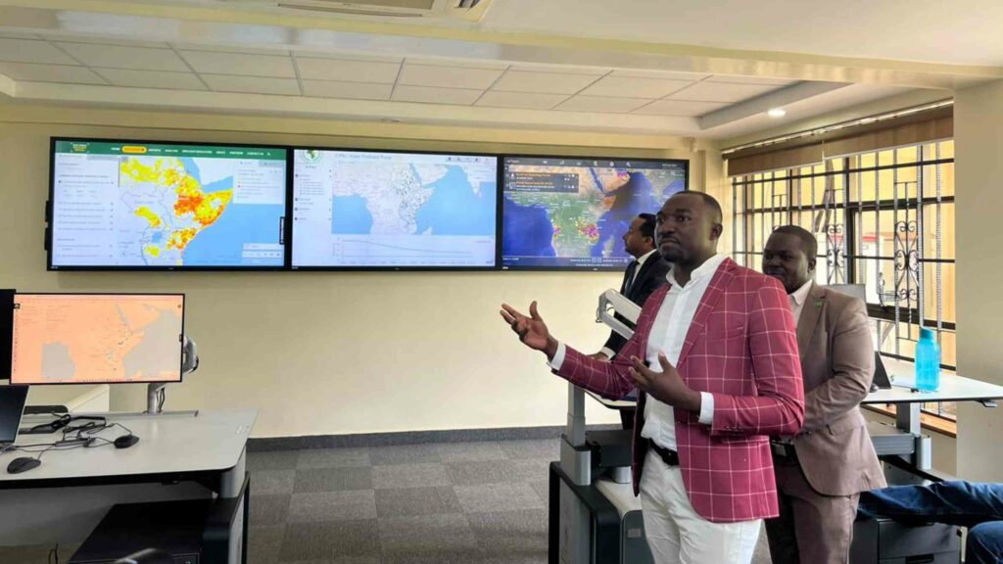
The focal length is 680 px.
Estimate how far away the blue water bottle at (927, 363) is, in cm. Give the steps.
Edges: (927, 327), (927, 392)
True span ≈ 28.9 cm
Span in pixels = 392 - 327 = 65 px
Depth = focal length * true span / span in pixels = 680 * 28.9 / 65 = 302.3 cm
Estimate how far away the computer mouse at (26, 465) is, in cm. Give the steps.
Edges: (6, 468), (41, 461)
True span ≈ 10.6 cm
Span in pixels = sqrt((41 - 6)^2 + (468 - 461)^2) = 36 px
Depth = focal length * true span / span in pixels = 680 * 10.6 / 36 = 200.2 cm
